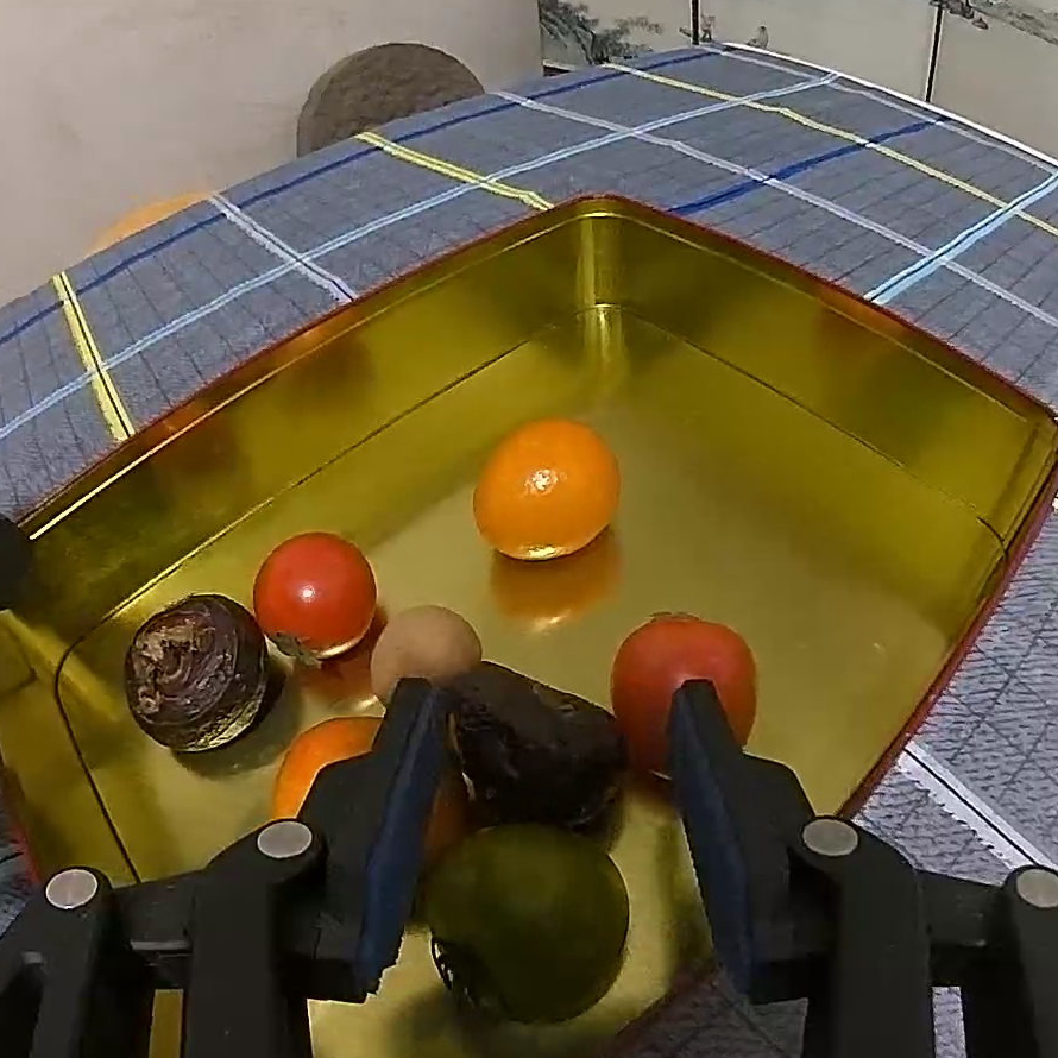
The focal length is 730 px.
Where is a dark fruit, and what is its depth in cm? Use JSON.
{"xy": [197, 656], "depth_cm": 15.3}
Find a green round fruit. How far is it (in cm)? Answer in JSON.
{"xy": [528, 908], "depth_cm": 10.7}
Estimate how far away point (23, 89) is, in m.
0.956
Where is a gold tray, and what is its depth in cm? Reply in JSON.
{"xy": [838, 490], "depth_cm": 20.4}
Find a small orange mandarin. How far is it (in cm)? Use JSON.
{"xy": [547, 484], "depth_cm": 17.6}
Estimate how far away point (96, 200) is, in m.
1.202
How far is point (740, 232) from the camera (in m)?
0.311
